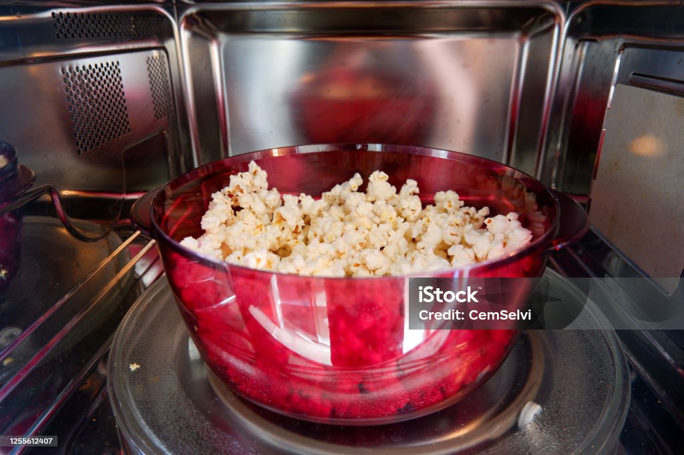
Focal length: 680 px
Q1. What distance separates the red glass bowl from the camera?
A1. Roughly 29.9 cm.

